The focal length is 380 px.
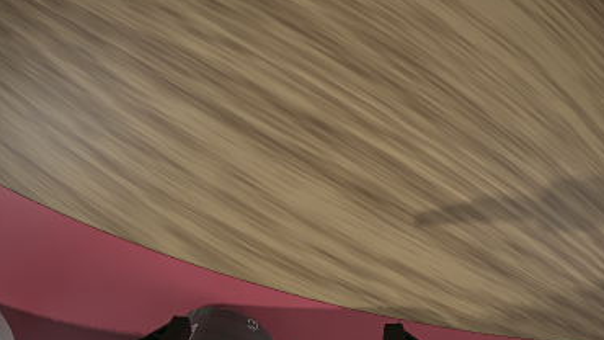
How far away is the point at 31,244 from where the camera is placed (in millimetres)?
237

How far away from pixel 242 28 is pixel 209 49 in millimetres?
21

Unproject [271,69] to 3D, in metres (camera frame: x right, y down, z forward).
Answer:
(-0.016, -0.053, 0.195)

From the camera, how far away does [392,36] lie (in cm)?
18.6

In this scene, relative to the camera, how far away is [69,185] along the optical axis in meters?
0.222

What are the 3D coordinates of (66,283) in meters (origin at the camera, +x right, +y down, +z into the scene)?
(-0.182, 0.086, 0.243)

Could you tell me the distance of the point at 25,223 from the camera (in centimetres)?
23.2

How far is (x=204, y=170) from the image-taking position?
21.2 cm

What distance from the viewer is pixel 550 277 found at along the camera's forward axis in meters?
0.216

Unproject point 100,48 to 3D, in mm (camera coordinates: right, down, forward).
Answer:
(-122, -72, 197)

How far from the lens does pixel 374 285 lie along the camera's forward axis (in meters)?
0.224

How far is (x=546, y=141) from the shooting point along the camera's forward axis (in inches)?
7.60

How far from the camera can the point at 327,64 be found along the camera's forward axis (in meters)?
0.192
